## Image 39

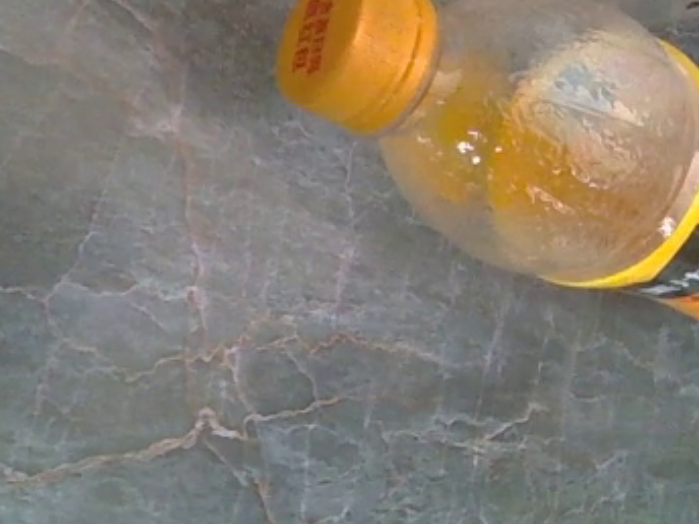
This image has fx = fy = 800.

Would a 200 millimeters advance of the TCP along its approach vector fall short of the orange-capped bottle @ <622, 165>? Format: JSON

{"result": false}

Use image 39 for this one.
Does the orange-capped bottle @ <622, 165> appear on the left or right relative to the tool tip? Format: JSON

{"result": "right"}

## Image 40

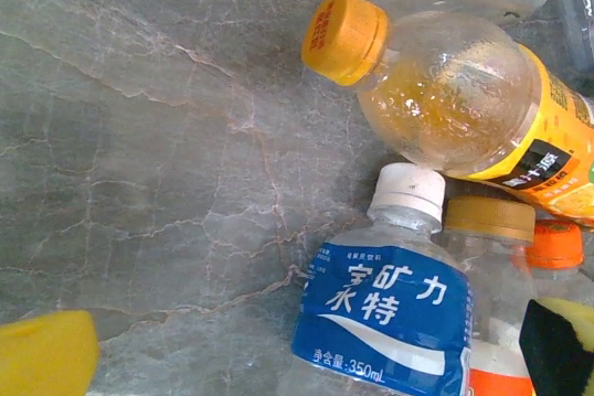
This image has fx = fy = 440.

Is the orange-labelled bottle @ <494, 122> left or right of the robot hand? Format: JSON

{"result": "right"}

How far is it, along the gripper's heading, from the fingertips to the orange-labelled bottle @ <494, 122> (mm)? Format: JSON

{"result_mm": 84}

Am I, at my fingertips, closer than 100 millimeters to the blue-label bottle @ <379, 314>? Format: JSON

{"result": true}

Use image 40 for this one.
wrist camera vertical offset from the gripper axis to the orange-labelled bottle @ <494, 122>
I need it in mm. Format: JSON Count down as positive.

{"down_mm": -14}

